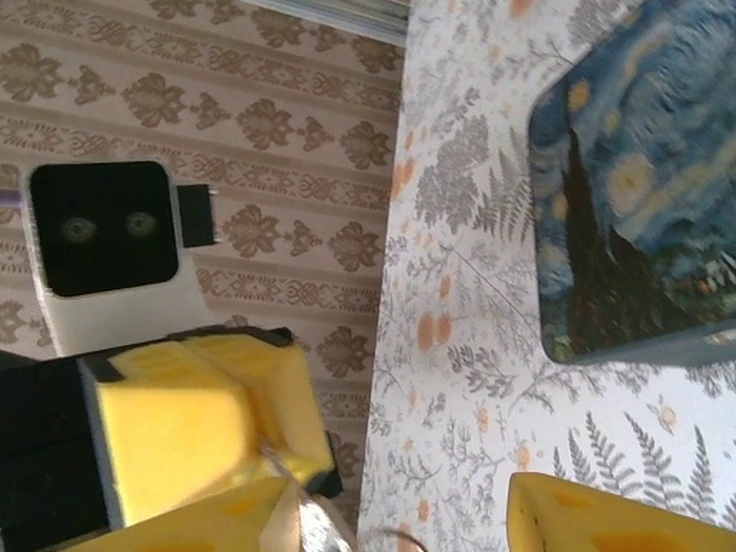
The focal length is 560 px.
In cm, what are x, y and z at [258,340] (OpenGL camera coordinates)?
(-3.1, -1.8, -16.0)

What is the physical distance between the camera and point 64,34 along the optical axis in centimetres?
67.1

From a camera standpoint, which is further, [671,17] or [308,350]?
[308,350]

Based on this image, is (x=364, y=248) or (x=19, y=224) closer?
(x=19, y=224)

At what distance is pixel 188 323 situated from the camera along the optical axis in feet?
0.655

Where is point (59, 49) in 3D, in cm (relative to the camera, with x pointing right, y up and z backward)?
(-36.0, 26.5, -66.8)

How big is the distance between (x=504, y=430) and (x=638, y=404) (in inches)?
5.08

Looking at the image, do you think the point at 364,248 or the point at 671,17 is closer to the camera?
the point at 671,17

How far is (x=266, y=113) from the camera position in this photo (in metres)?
0.737

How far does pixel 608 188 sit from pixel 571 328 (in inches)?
2.22

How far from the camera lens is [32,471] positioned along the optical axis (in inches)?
6.29

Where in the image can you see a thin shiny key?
(318,538)

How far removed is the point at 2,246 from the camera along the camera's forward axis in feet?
2.082

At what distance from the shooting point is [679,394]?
251 mm

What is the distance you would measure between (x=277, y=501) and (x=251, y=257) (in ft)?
2.146

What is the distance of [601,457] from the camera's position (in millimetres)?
294

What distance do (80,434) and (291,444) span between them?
83mm

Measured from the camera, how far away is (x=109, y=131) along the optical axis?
0.678 meters
